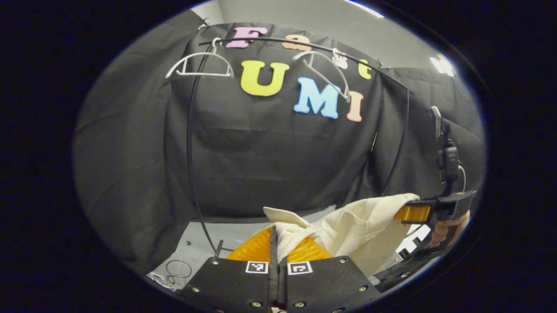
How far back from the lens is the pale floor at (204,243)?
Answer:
0.871 metres
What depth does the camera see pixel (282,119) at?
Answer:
0.981 metres
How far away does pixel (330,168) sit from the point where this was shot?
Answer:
1.255 metres
